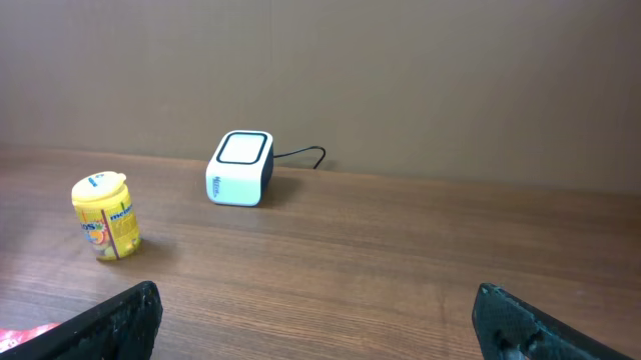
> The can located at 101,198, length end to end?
10.5 cm
